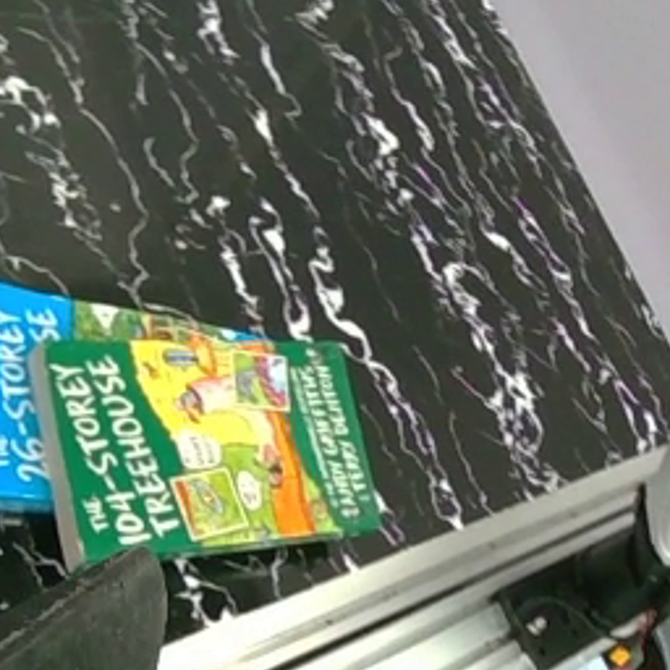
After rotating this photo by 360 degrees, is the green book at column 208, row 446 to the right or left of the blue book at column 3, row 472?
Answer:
Right.
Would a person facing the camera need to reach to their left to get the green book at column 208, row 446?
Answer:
No.
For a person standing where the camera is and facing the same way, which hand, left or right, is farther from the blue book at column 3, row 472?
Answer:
Right.
